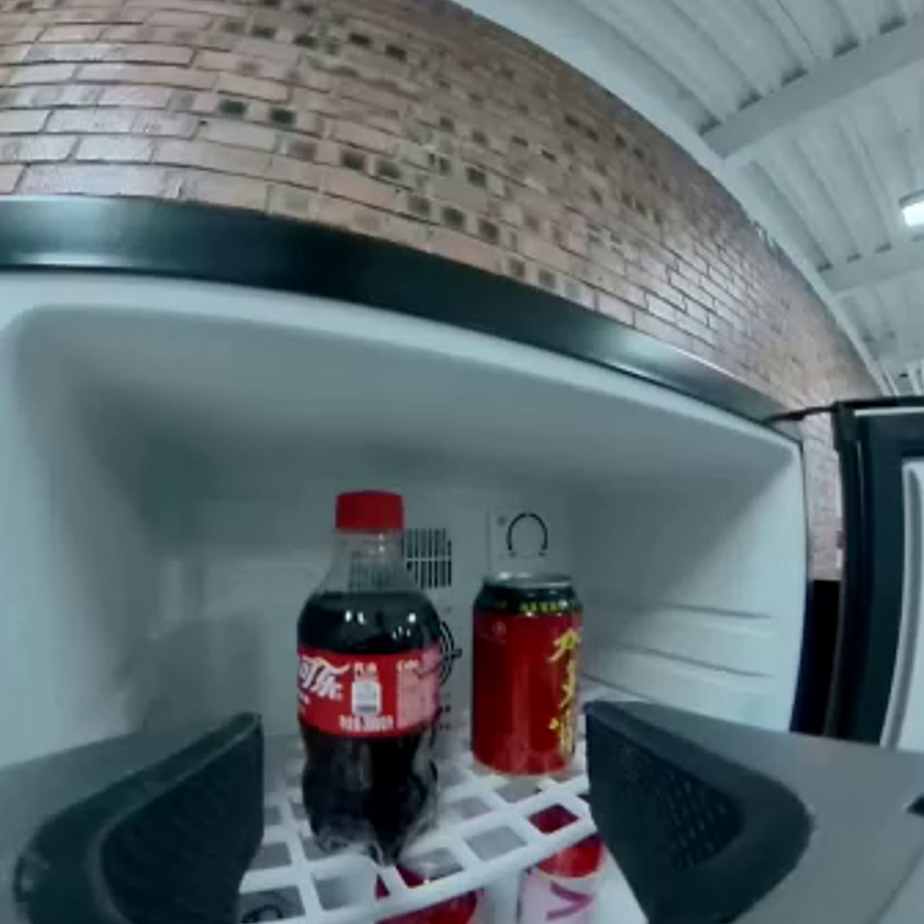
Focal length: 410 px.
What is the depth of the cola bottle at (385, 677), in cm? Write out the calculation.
Actual size ≈ 5.6 cm
Endpoints: (298, 677), (438, 677)
Size in pixels = 438 − 298 = 140 px
Depth = focal length × actual size ÷ size in pixels = 410 × 5.6 ÷ 140 = 16.4 cm
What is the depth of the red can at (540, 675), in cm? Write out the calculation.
Actual size ≈ 5.7 cm
Endpoints: (474, 675), (576, 675)
Size in pixels = 576 − 474 = 102 px
Depth = focal length × actual size ÷ size in pixels = 410 × 5.7 ÷ 102 = 22.9 cm
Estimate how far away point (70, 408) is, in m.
0.10
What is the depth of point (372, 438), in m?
0.20
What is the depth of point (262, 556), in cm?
28.0
